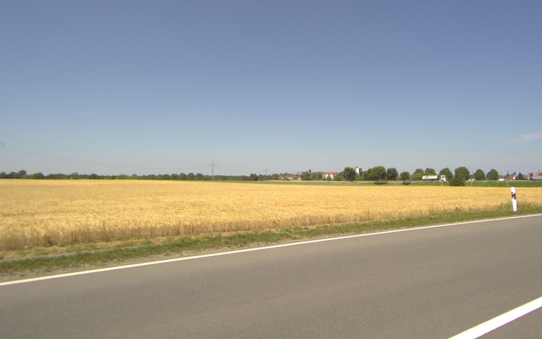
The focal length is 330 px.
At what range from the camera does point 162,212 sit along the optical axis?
1412cm

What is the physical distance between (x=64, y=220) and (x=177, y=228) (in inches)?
153

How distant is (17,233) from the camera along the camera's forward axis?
35.5ft

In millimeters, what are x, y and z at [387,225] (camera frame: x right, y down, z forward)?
(3139, 1443, 8594)

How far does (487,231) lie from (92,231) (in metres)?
12.4

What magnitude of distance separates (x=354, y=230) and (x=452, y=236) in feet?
7.14

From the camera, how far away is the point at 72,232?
11.8m

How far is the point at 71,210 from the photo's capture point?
1575 cm

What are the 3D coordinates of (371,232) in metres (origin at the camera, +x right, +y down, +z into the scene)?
(2.39, 1.44, 7.64)

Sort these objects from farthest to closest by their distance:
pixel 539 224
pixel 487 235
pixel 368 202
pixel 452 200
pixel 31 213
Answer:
1. pixel 452 200
2. pixel 368 202
3. pixel 31 213
4. pixel 539 224
5. pixel 487 235

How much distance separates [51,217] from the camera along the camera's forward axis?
12.7 meters

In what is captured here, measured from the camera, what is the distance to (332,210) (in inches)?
683

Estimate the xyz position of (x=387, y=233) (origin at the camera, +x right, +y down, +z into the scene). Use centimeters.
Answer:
(273, 144, 745)

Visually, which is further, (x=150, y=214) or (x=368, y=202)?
(x=368, y=202)

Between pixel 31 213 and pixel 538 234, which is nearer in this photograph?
pixel 538 234

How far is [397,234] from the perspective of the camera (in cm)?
734

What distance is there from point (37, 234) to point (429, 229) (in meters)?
11.9

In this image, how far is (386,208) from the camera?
1931 cm

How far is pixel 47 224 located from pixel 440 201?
22219mm

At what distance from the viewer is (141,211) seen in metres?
14.3

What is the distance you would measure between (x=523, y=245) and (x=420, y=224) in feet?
9.04

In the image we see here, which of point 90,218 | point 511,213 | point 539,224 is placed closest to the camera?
point 539,224

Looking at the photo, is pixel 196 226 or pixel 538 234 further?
pixel 196 226
